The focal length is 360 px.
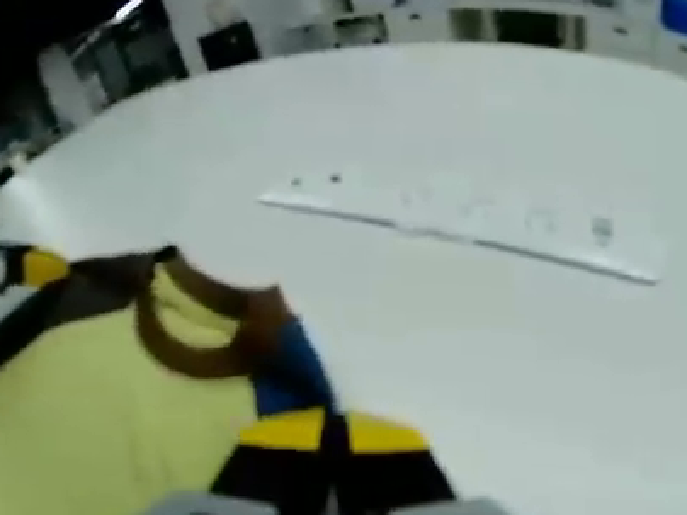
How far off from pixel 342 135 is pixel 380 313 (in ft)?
0.79

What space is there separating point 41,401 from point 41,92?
613.4 centimetres

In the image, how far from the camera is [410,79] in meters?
0.49

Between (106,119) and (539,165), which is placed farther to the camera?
(106,119)

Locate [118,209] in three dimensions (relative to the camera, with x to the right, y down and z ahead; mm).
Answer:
(-270, -56, 365)

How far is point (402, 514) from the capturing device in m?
0.06

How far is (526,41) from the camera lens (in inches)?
87.72

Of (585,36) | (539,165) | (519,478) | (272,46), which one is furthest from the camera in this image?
(272,46)

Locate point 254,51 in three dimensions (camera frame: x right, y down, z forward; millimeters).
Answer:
(-620, -1454, 2162)

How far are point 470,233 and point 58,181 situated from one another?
83.2cm

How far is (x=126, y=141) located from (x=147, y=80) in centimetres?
497.7

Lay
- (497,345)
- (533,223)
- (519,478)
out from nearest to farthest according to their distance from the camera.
(519,478) < (497,345) < (533,223)

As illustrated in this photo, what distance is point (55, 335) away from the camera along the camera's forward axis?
0.21 m

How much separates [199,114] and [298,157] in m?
0.39

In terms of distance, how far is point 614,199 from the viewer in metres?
0.21

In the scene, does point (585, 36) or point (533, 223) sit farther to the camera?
point (585, 36)

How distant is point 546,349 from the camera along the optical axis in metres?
0.15

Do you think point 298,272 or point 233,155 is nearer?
point 298,272

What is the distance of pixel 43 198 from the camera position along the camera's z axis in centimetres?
53.9

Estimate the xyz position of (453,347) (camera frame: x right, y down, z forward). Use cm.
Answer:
(5.2, 4.3, 16.0)

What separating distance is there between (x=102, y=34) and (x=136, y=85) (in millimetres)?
1141

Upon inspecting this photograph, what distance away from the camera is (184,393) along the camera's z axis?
0.16 metres

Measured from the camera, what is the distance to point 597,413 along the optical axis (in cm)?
11.5
